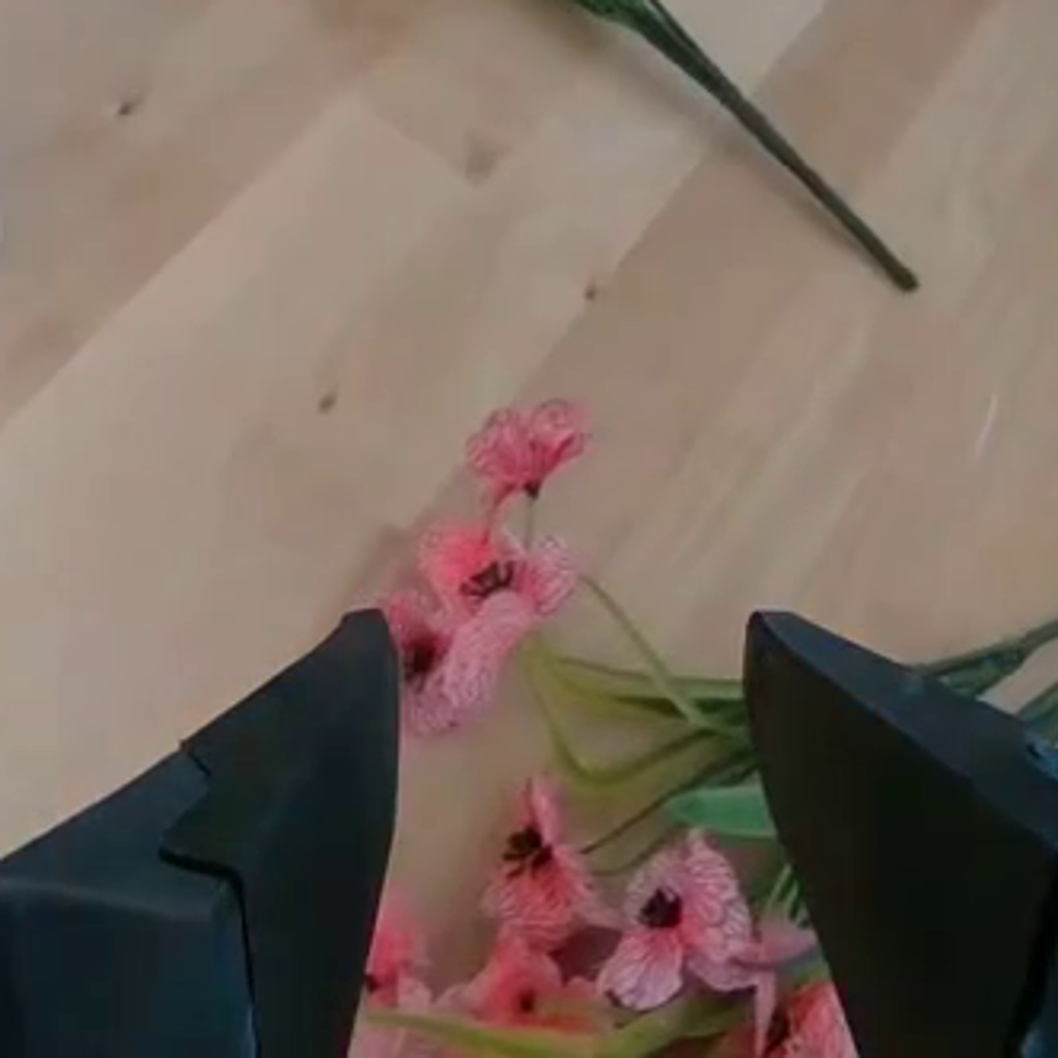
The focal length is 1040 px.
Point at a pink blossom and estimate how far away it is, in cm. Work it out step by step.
Position in the image: (689, 913)
Edges: (619, 940), (741, 893)
Size in pixels = √((741 - 619)² + (940 - 893)²) = 131 px
Actual size ≈ 2.4 cm
Depth = focal length · actual size / size in pixels = 1040 · 2.4 / 131 = 19.1 cm
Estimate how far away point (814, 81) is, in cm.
34.3
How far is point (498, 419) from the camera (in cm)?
28.1
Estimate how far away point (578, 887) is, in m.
0.21
